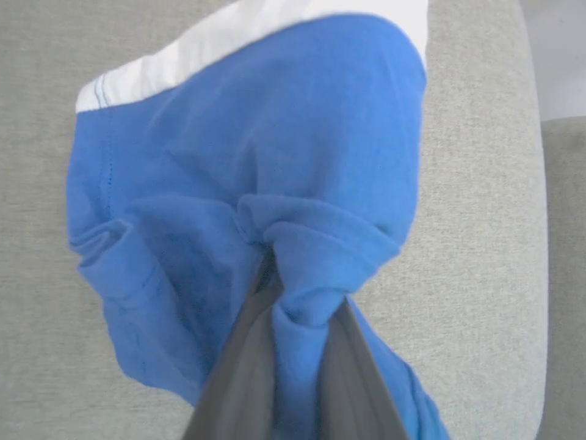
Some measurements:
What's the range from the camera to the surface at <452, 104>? 20.4 cm
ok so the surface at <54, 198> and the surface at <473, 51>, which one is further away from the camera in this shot The surface at <473, 51>
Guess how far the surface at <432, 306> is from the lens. 18.8 cm
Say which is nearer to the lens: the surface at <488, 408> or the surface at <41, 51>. The surface at <41, 51>
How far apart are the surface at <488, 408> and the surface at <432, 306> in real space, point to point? 7.8 cm
